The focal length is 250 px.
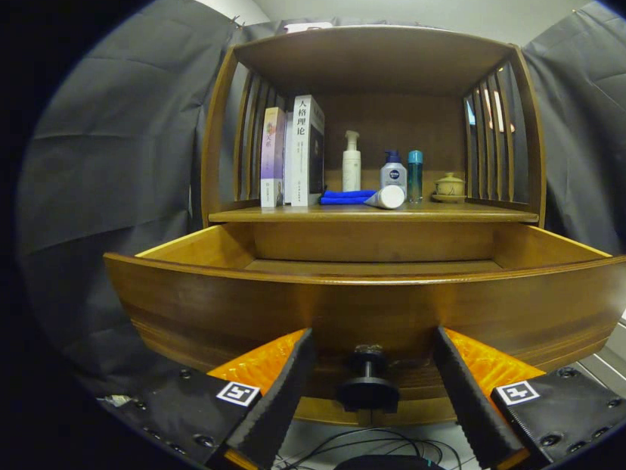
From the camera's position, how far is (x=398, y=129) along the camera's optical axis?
2.006 ft

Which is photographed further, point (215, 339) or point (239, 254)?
point (239, 254)

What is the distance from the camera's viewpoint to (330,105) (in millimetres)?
642

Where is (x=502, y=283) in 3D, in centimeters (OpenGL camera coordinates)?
(10.7, -3.3, -11.0)

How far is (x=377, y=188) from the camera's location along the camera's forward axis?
0.653m

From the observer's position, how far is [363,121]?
630 millimetres

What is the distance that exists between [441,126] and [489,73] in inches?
9.90

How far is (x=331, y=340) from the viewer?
5.63 inches

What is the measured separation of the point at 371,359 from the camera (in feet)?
0.431

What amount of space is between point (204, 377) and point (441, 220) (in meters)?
0.337

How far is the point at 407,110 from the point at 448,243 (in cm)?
47.3

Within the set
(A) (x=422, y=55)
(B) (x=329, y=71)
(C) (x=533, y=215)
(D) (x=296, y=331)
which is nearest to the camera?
(D) (x=296, y=331)

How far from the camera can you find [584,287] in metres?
0.093

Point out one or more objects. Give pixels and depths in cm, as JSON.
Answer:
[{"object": "blue cloth", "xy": [346, 194], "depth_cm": 51.6}, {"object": "blue-capped bottle", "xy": [392, 170], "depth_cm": 52.9}, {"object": "wooden drawer", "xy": [373, 307], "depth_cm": 13.1}, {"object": "small lidded pot", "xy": [449, 187], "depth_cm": 51.5}, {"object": "white pump bottle", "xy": [352, 161], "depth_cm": 55.6}, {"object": "countertop stand books", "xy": [294, 150], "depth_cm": 47.6}]

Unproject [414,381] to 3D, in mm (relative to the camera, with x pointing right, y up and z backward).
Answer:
(65, -124, -139)

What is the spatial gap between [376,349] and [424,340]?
0.031 m

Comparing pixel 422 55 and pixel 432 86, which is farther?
pixel 432 86

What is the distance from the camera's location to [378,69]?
0.450m
